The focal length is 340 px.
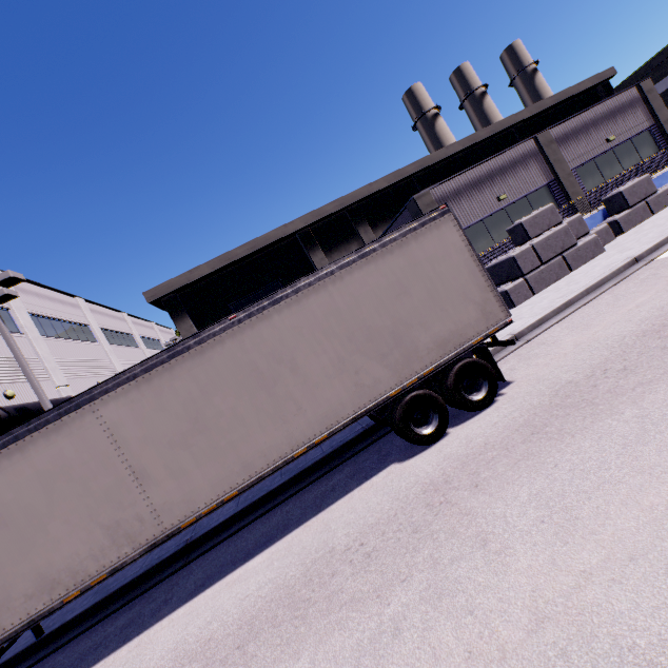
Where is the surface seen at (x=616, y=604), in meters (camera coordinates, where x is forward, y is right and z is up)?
(2.57, 2.16, -2.06)

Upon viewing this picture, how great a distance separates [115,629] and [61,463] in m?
3.65

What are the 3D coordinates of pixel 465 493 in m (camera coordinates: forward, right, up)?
(4.71, 1.84, -2.23)

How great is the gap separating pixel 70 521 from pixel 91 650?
287 cm

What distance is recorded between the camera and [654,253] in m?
10.5

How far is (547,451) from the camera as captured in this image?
4.63 meters

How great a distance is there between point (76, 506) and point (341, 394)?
4.70 metres

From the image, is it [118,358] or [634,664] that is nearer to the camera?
[634,664]

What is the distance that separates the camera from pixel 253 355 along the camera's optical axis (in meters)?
6.11

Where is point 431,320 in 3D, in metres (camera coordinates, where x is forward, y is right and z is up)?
(6.74, 1.95, 0.27)

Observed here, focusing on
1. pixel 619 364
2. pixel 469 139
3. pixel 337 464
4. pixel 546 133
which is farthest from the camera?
pixel 469 139

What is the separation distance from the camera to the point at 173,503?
224 inches

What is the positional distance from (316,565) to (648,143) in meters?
27.7

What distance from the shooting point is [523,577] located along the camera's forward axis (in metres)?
3.15

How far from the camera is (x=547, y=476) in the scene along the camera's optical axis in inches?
165

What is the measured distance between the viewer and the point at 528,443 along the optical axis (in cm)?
503

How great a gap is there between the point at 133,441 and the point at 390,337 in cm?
489

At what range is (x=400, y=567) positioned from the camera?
13.3 ft

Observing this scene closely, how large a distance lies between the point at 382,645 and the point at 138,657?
4.41 meters

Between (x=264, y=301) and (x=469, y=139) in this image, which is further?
(x=469, y=139)

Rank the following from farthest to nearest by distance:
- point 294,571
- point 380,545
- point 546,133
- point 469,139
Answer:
point 469,139, point 546,133, point 294,571, point 380,545

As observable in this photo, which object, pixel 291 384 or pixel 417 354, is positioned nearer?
pixel 291 384

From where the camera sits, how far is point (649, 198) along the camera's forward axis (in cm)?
1572
